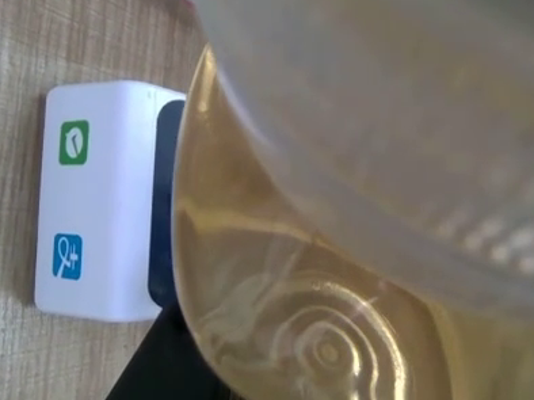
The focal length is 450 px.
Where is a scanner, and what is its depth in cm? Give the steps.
Pixel: (91, 208)
Edges: (103, 320), (113, 81)
Apparent size = sqrt((113 - 103)^2 + (320 - 81)^2) = 239 px
Actual size ≈ 9.0 cm
Depth = focal length * actual size / apparent size = 450 * 9.0 / 239 = 16.9 cm
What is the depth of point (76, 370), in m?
0.205
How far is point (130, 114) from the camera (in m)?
0.167
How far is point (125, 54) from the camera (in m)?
0.220
